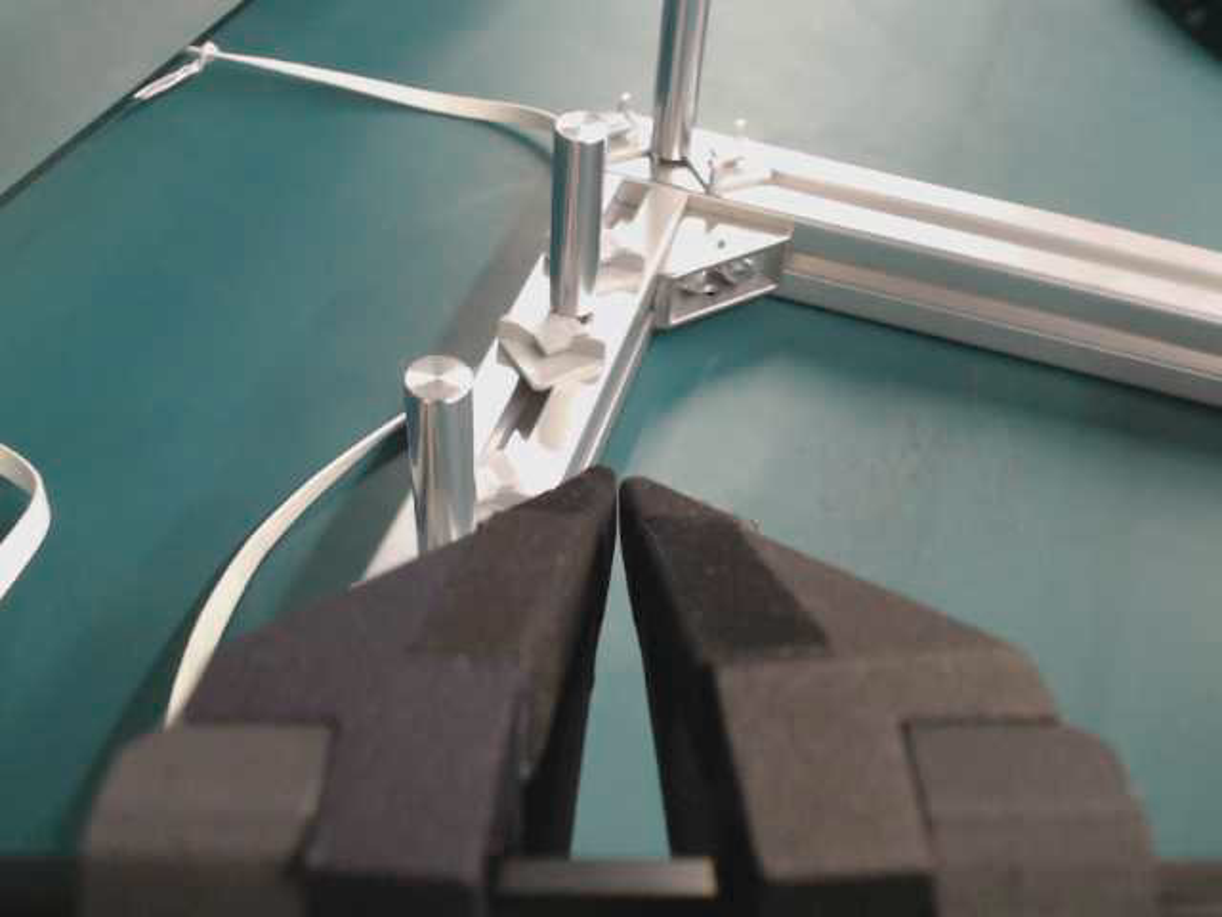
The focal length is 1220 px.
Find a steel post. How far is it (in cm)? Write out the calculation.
Location: (442, 449)
Endpoints: (408, 454), (471, 452)
Size in pixels = √((471 - 408)² + (454 - 452)²) = 63 px
Real size ≈ 1.1 cm
Distance = focal length × real size / size in pixels = 1220 × 1.1 / 63 = 21.3 cm
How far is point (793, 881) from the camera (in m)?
0.08
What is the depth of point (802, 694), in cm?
9.1
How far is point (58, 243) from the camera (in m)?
0.34
